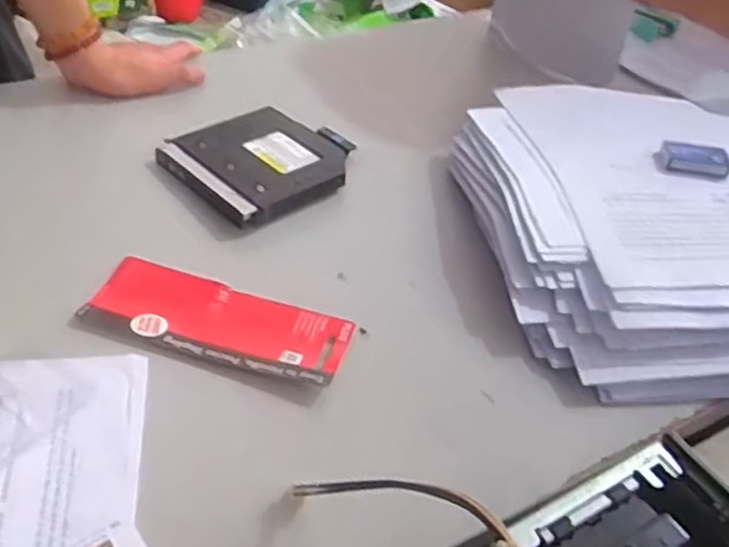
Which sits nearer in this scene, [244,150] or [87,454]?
[87,454]

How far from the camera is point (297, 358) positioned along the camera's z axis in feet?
1.667

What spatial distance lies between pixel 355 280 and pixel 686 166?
1.019 ft

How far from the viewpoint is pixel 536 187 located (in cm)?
60.2

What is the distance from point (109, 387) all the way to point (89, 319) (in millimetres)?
63

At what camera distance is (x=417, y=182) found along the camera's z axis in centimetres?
68.0

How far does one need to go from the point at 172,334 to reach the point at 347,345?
0.120 metres

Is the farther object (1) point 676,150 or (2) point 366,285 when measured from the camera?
(1) point 676,150

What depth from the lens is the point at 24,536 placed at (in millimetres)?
396

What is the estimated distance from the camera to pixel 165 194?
2.061 ft

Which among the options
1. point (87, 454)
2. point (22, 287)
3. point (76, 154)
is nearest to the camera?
point (87, 454)

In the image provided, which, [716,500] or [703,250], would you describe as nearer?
[716,500]

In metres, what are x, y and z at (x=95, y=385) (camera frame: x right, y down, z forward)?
(-0.172, 0.072, 0.473)

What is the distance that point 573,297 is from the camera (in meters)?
0.542

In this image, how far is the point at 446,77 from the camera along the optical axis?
1.047m

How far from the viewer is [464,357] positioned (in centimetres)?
54.1

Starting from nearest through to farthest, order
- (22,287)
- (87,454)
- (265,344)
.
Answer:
(87,454)
(265,344)
(22,287)

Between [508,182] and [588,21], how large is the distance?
34.5cm

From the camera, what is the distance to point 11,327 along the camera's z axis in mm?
546

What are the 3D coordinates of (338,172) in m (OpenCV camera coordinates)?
(-0.023, -0.088, 0.651)

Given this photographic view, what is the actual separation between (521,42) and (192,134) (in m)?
0.488

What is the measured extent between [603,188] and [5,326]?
479mm

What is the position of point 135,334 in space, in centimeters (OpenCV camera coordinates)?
(-15.6, 4.2, 50.6)
